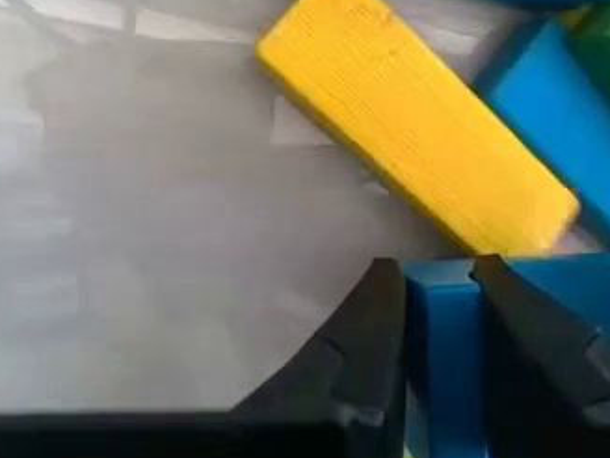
> What is the depth value of the point at <508, 192>?
(a) 47 mm
(b) 125 mm
(c) 205 mm
(d) 76 mm
b
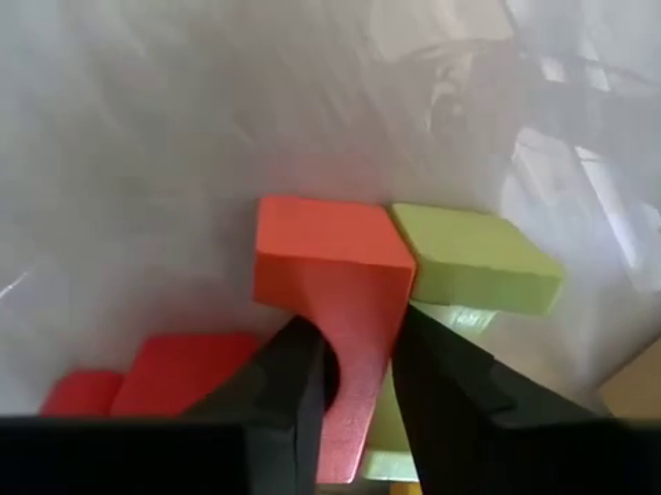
> What is the depth value of the point at <117, 139>?
(a) 42 mm
(b) 203 mm
(c) 93 mm
(d) 445 mm
c
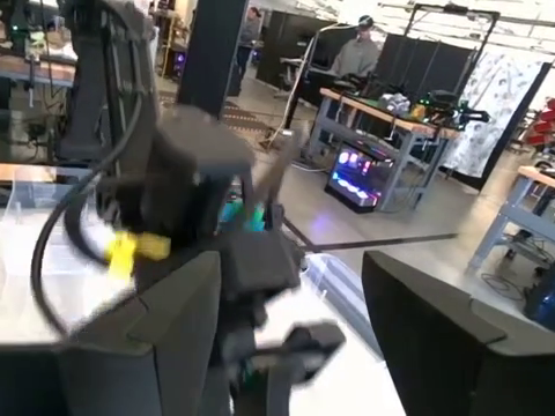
> What is the depth value of the point at <132, 35>?
(a) 351 mm
(b) 227 mm
a
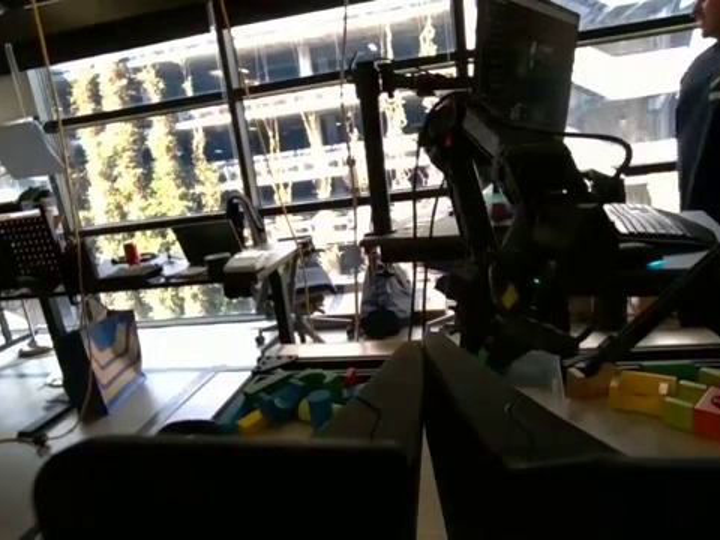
> What is the depth value of the point at <318, 299>?
(a) 9032 mm
(b) 5516 mm
(c) 14789 mm
(d) 3369 mm
d
